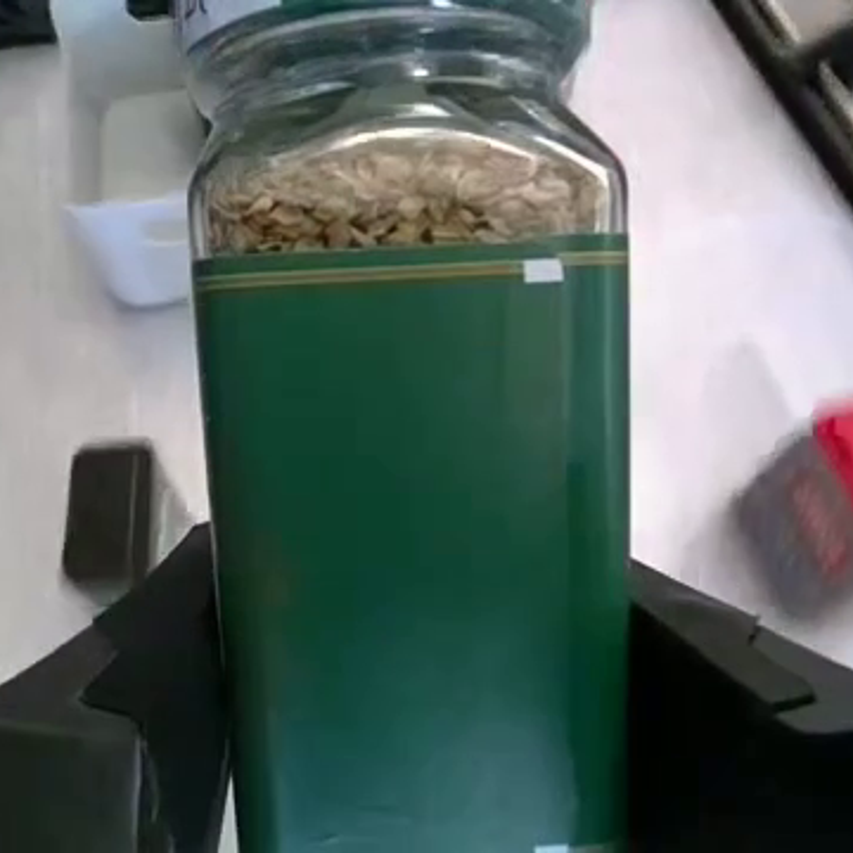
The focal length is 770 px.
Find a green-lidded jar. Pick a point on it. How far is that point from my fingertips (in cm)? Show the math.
Where the fingertips would meet: at (405, 562), depth ≈ 10.9 cm
Green-lidded jar: at (408, 451), depth ≈ 7.0 cm
Ahead = object depth − fingertip depth = 7.0 − 10.9 = -3.9 cm
Right of the fingertips ≈ -0.3 cm
Down from the fingertips ≈ -1.7 cm
Straight-line distance = √(ahead² + right² + down²) = √((-3.9)² + (-0.3)² + (-1.7)²) = 4.3 cm
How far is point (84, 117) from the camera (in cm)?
48.1
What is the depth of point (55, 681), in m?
0.064
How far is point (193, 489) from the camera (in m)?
0.377
